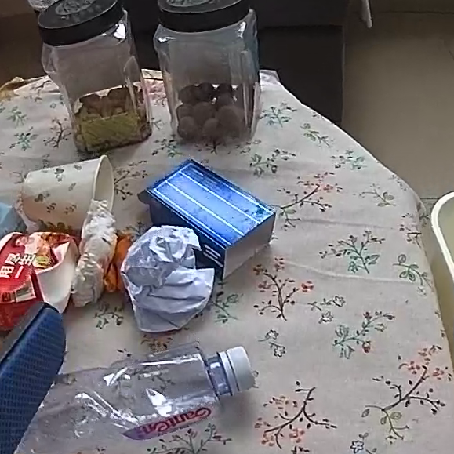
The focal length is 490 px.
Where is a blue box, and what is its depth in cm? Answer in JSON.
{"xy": [230, 222], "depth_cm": 39.5}
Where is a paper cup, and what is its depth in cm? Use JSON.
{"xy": [56, 197], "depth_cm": 42.4}
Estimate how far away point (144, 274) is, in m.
0.324
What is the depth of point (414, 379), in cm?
32.0
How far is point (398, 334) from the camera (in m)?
0.350
